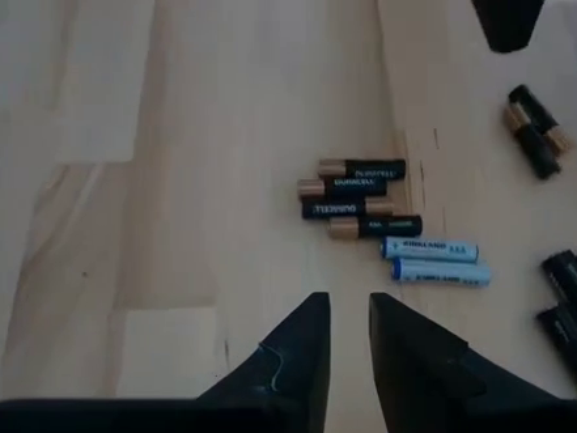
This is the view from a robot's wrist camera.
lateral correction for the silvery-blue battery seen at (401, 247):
Right
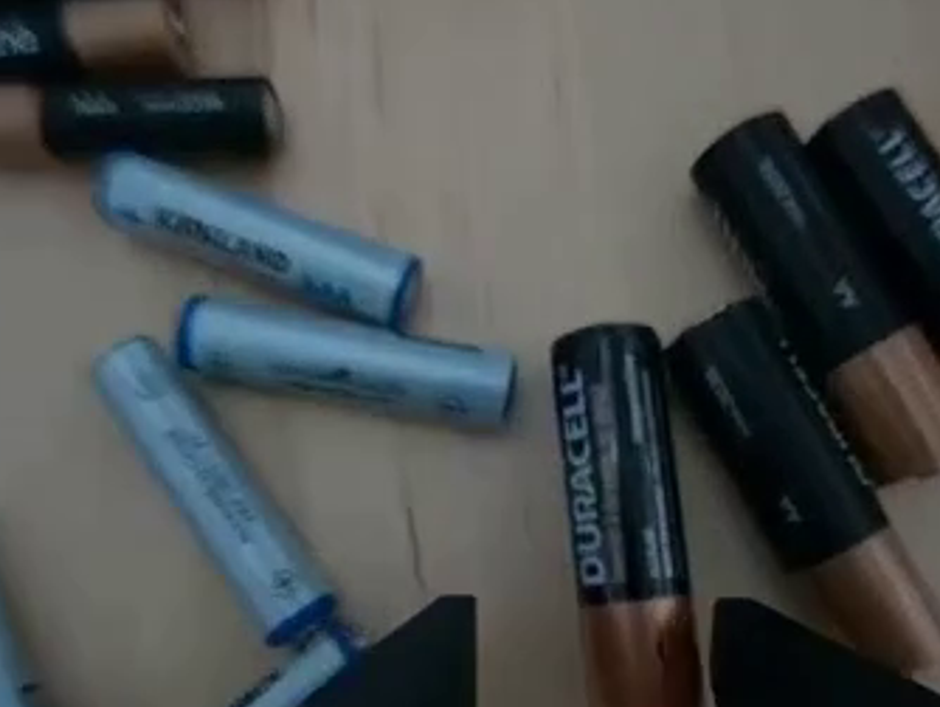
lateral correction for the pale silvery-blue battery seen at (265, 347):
Left
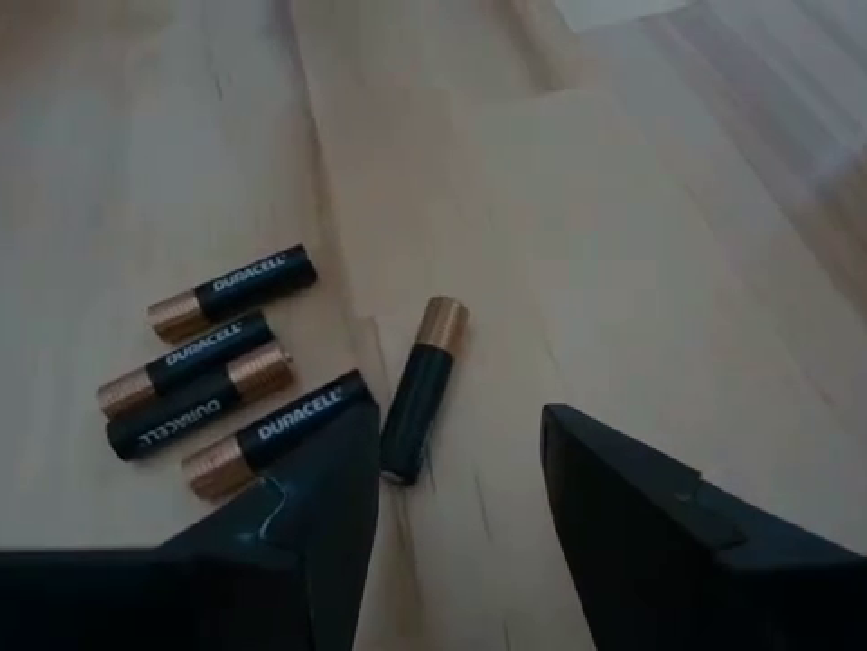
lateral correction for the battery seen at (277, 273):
Left
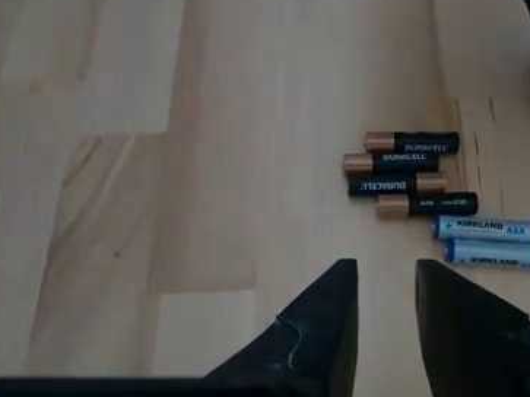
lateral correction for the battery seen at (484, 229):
Right
